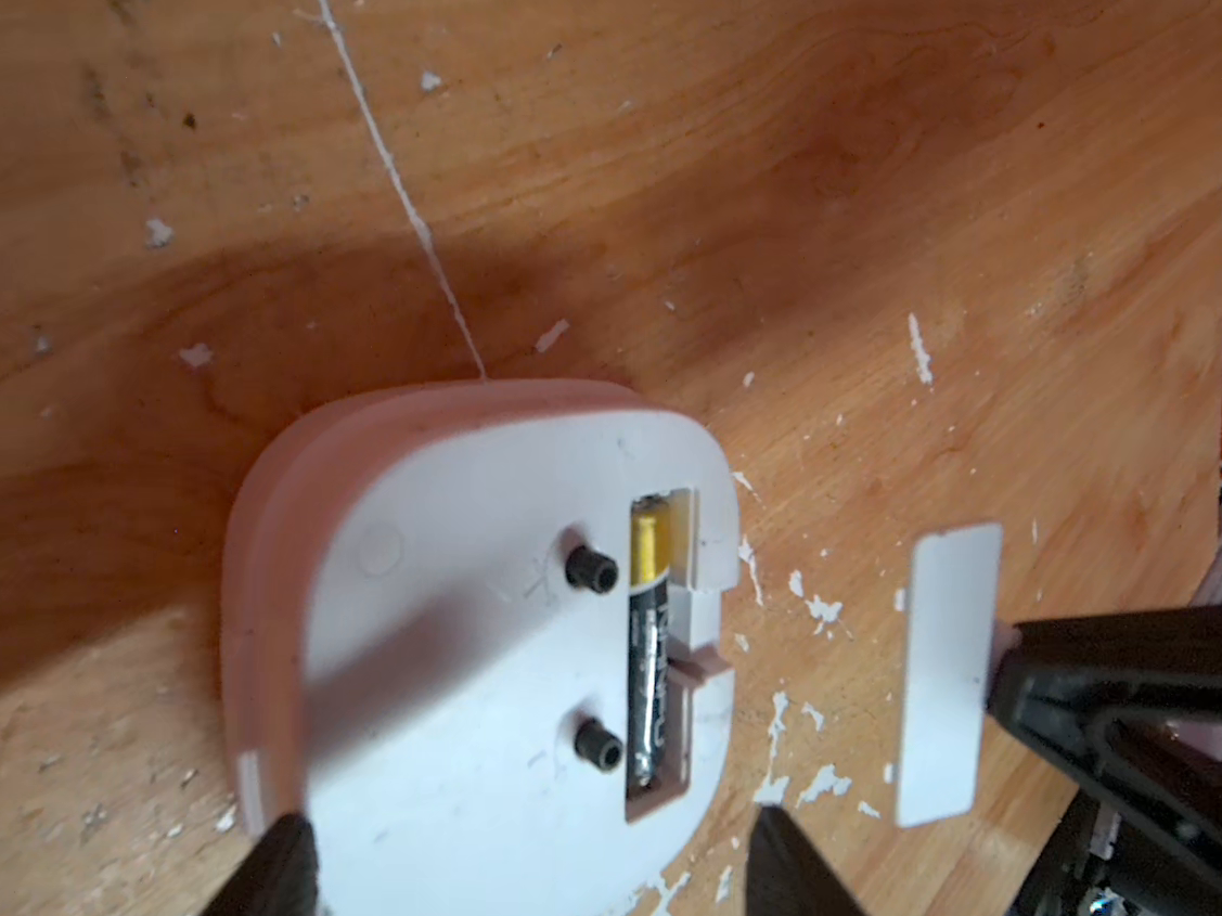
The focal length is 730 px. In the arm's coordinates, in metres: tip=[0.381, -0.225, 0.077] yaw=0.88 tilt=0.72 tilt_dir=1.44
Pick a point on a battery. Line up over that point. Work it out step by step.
Battery: at (646, 516)
Spot straight below the gripper: (464, 785)
Gap right in the picture ≈ 0.037 m
Gap up in the picture ≈ 0.033 m
Picture right, in the arm's axes = (cos(yaw), sin(yaw)) = (cos(0.88), sin(0.88)) = (0.637, 0.771)
Picture up, in the arm's axes = (-sin(yaw), cos(yaw)) = (-0.771, 0.637)
Move = gap right × picture right + gap up × picture up = 0.037 × (0.637, 0.771) + 0.033 × (-0.771, 0.637) = (-0.002, 0.050) m
Goal = tip + move = (0.381, -0.225) + (-0.002, 0.050) = (0.379, -0.175) m
Distance to move = √((-0.002)² + 0.050²) = 0.050 m
Lined up already (within 0.02 m)? 0.050 ≥ 0.02, so no
